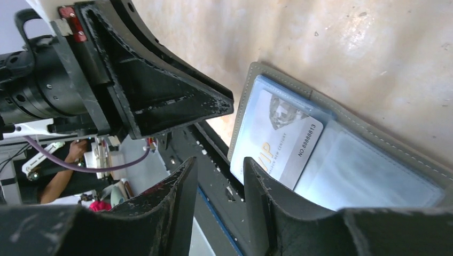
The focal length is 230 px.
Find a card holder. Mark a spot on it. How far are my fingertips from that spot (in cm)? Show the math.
Where the fingertips would meet: at (220, 161), depth ≈ 14.9 cm
Card holder: at (425, 176), depth ≈ 10.8 cm
Forward = object depth - fingertip depth = 10.8 - 14.9 = -4.1 cm
Right of the fingertips ≈ 9.8 cm
Down from the fingertips ≈ 0.2 cm
Total distance = √(forward² + right² + down²) = √((-4.1)² + 9.8² + 0.2²) = 10.6 cm
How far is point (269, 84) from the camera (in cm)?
16.9
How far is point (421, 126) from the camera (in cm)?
10.9
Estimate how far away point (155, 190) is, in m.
0.090
